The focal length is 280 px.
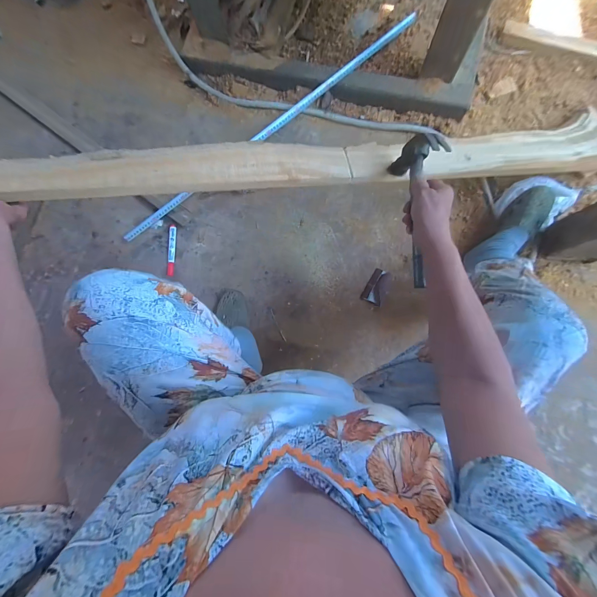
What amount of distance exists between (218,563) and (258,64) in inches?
41.88

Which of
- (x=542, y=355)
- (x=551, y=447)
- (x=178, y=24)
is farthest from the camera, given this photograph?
(x=178, y=24)

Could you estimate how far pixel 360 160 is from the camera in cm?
49.5

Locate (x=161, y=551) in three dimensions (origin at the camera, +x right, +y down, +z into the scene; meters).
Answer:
(-0.081, 0.149, 0.163)

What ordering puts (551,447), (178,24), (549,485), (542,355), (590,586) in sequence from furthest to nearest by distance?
(178,24) > (551,447) > (542,355) > (549,485) > (590,586)

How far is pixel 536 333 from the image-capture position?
1.086ft

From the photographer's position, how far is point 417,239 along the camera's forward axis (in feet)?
1.374

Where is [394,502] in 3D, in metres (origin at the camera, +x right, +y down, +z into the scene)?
(0.067, 0.143, 0.194)

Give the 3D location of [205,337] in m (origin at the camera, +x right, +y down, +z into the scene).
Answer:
(-0.137, 0.058, 0.405)

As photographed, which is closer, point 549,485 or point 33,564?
point 33,564

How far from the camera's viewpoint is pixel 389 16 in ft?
2.773

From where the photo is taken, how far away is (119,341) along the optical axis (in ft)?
1.110

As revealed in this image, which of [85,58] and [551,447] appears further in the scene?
[85,58]

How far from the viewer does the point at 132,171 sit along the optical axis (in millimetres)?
397

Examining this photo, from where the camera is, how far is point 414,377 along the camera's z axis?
1.340 feet

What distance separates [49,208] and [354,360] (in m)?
1.036

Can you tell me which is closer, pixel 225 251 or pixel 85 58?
pixel 225 251

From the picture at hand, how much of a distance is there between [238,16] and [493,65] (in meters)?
0.752

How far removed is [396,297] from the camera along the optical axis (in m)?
0.718

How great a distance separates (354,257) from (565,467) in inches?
27.98

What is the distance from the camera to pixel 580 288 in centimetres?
71.3

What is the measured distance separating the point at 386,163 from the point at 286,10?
0.787m

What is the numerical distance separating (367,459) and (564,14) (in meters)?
1.377
